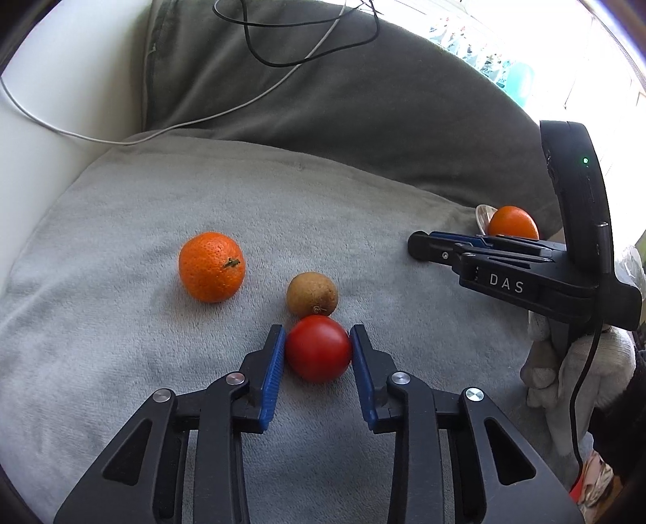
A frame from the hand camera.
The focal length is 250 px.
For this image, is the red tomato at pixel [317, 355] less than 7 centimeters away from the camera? no
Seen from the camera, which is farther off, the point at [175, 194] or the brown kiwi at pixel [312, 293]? the point at [175, 194]
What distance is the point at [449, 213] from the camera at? 26.9 centimeters
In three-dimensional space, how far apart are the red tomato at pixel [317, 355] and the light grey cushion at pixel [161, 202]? 15.8 centimeters
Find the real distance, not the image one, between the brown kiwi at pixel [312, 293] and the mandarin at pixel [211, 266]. 5.1 centimeters
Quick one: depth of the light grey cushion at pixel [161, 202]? 15.7 centimeters
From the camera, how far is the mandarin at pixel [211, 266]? 10.8 centimeters
